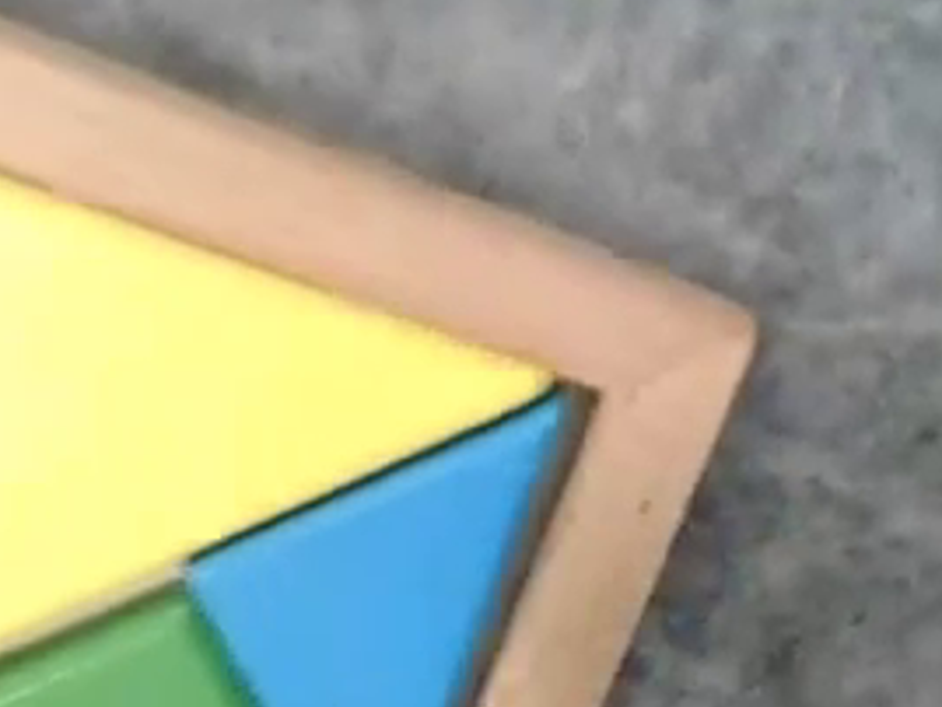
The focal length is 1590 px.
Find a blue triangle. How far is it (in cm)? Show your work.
Position in the image: (351, 610)
Endpoints: (369, 481), (472, 669)
Apparent span = √((472 − 369)² + (669 − 481)²) = 214 px
Physical span ≈ 1.9 cm
Distance = focal length × physical span ÷ apparent span = 1590 × 1.9 ÷ 214 = 14.1 cm
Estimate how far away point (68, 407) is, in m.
0.129
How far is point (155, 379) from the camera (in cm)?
12.9
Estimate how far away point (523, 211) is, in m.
0.131
